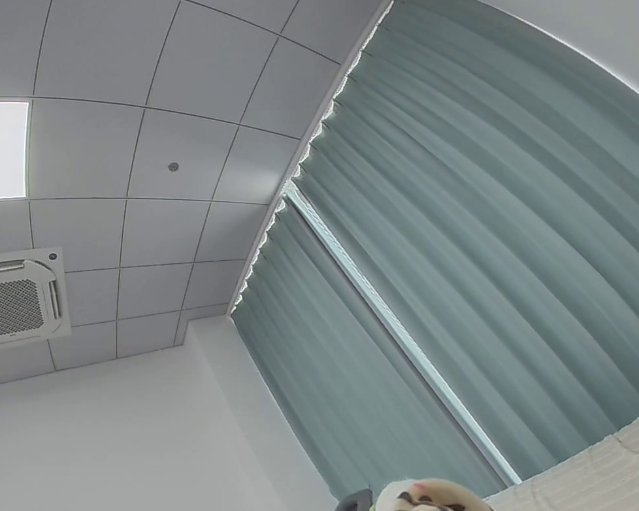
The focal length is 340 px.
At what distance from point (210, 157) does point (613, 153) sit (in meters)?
2.267

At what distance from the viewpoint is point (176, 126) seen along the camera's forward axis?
1966 mm

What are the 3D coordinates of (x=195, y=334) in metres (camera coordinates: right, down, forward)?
(-1.230, 0.734, 3.205)

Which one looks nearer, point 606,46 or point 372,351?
point 606,46

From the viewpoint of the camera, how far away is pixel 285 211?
2790 mm

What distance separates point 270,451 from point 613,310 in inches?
105.09

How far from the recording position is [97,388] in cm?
269.5

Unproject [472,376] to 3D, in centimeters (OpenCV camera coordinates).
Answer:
(82.3, 64.2, 162.3)

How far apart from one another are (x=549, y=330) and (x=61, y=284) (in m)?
3.059

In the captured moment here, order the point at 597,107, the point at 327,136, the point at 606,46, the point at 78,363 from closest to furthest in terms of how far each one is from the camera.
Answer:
the point at 606,46 < the point at 597,107 < the point at 327,136 < the point at 78,363

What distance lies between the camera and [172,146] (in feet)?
6.690

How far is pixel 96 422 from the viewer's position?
245.5 centimetres

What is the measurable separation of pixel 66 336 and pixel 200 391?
1.328m

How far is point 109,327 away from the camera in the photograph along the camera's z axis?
8.888ft

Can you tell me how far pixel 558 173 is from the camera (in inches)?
51.95

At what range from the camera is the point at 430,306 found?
1824mm

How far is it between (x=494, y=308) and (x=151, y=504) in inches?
113.91

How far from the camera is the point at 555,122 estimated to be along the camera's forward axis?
1.315 m

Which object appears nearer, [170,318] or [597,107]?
[597,107]

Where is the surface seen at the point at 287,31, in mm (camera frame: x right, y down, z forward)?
(-222, -1326, 1880)

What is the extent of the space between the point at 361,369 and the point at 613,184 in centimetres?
184.3

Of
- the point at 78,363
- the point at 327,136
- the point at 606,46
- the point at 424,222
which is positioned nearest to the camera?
the point at 606,46

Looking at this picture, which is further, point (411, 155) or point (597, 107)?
point (411, 155)
